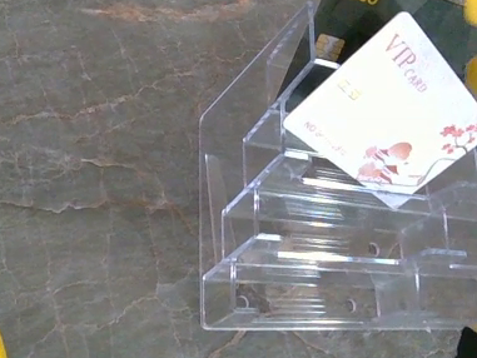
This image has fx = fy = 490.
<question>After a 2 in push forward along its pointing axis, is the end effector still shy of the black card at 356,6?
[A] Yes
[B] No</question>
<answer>[A] Yes</answer>
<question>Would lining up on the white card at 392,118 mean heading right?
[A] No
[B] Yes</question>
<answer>[B] Yes</answer>
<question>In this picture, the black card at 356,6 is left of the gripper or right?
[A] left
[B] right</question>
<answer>[B] right</answer>
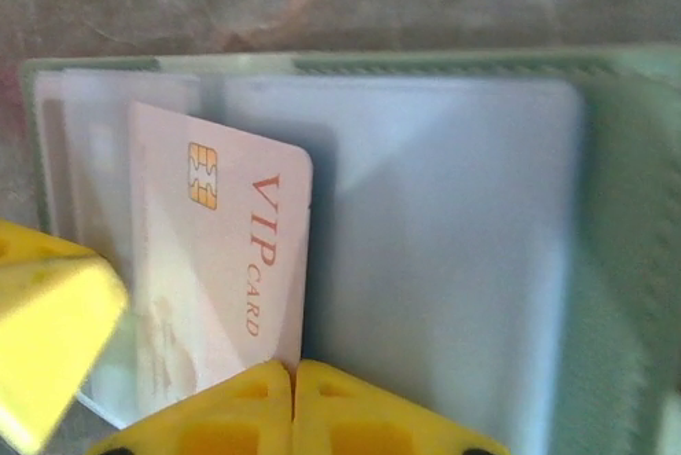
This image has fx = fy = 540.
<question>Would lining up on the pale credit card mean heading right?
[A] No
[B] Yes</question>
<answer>[A] No</answer>
